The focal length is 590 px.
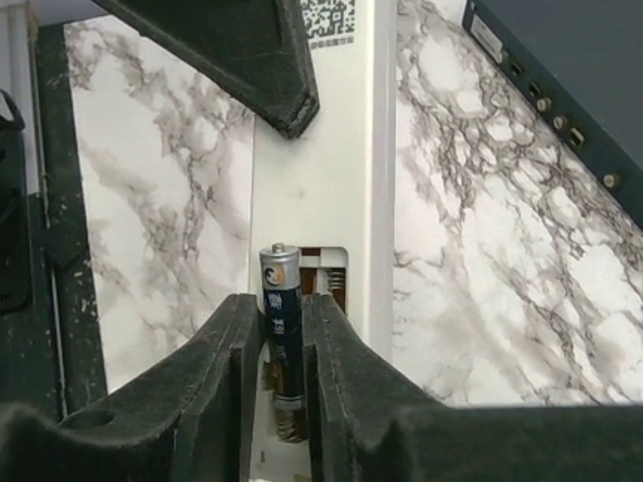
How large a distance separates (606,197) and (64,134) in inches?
18.55

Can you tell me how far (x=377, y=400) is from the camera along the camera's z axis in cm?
8.0

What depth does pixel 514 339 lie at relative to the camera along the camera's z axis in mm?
404

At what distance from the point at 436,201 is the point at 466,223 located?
30 mm

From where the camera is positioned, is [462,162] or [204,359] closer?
[204,359]

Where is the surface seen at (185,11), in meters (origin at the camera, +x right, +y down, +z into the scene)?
(-0.038, -0.064, 0.160)

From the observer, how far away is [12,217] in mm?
452

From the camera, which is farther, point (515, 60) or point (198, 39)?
point (515, 60)

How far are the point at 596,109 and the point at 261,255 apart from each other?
41.9 centimetres

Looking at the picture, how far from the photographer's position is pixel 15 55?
22.90 inches

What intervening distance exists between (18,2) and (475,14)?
1.605ft

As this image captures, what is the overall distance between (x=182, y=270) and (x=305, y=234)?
305 mm

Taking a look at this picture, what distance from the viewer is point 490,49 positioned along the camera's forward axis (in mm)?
562

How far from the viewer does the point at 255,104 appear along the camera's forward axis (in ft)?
0.49

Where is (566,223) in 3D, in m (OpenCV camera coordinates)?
(0.190, -0.013, 0.458)

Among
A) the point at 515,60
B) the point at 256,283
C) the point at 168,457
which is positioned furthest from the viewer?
the point at 515,60

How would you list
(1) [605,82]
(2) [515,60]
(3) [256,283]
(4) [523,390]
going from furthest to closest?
(2) [515,60] → (1) [605,82] → (4) [523,390] → (3) [256,283]

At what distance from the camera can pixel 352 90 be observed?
0.15 meters

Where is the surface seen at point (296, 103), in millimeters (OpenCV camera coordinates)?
(-6, -34, 146)

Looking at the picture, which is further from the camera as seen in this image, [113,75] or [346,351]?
[113,75]

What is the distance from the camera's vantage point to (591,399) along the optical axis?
0.38 metres

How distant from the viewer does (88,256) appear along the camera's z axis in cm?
45.1

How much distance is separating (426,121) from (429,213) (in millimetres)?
104
